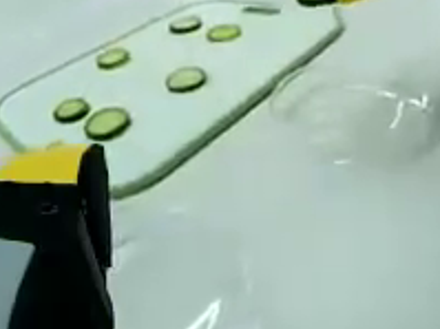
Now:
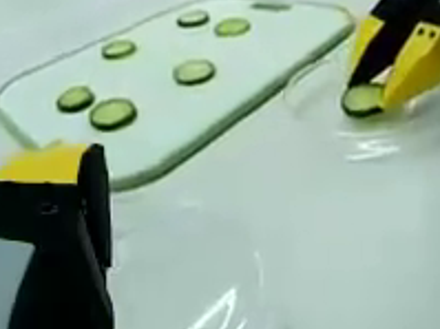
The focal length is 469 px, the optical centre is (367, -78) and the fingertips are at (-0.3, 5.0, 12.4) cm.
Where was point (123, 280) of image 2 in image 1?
[121, 283]
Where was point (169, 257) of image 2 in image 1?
[160, 263]
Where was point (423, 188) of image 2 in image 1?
[413, 193]
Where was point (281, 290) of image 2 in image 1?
[270, 295]
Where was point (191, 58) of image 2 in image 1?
[183, 65]
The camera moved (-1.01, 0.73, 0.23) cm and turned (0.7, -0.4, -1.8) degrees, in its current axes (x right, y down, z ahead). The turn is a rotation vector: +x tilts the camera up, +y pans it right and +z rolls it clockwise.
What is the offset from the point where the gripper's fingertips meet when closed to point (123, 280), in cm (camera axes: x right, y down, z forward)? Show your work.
Same point in image 1: (121, 283)
Lens distortion: too large to triangulate
Estimated depth ≈ 13.0 cm
Right of the camera ≈ -10.0 cm
Down from the camera ≈ 14.8 cm
From the fingertips = (right, down, depth) − fingertips = (-10.0, 14.8, 13.0) − (-0.3, 5.0, 12.4) = (-9.7, 9.8, 0.6) cm
Between the fingers? no
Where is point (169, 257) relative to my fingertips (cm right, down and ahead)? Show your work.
Same point in image 1: (160, 263)
Lens distortion: too large to triangulate
Estimated depth ≈ 14.8 cm
Right of the camera ≈ -8.4 cm
Down from the camera ≈ 14.3 cm
From the fingertips = (right, down, depth) − fingertips = (-8.4, 14.3, 14.8) − (-0.3, 5.0, 12.4) = (-8.1, 9.3, 2.4) cm
Between the fingers? no
